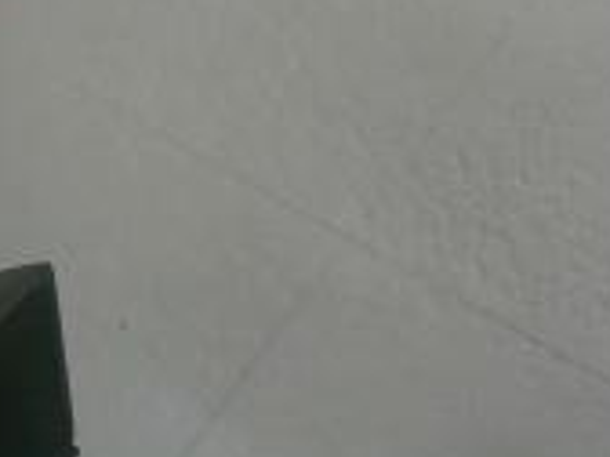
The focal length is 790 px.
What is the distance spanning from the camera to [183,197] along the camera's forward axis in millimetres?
203

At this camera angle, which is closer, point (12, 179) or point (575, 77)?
point (575, 77)

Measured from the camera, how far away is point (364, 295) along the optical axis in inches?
7.03

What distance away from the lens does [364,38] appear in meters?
0.215

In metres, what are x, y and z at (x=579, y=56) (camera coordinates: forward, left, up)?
(0.197, -0.070, 0.044)

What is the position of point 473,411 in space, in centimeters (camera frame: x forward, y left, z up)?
(16.1, -3.5, -3.8)

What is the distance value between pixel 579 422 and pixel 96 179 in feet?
0.438

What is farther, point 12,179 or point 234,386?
point 12,179

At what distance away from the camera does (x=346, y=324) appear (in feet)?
0.579

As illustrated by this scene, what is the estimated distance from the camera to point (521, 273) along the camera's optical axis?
0.566 feet

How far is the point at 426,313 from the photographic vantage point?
0.568 ft

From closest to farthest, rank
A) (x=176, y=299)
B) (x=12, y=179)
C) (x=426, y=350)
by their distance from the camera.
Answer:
(x=426, y=350) → (x=176, y=299) → (x=12, y=179)

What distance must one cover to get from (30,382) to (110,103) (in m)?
0.150

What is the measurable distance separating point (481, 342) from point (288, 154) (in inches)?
2.74

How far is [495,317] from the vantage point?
16.9 centimetres

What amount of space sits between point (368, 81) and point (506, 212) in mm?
54

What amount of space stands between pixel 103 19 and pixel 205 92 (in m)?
0.046

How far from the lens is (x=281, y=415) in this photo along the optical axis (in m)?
0.170

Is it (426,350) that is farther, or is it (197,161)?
(197,161)

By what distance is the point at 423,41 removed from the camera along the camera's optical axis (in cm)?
21.0

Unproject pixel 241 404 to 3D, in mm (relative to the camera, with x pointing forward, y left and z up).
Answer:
(173, 13, -38)

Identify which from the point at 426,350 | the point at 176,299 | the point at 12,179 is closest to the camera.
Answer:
the point at 426,350
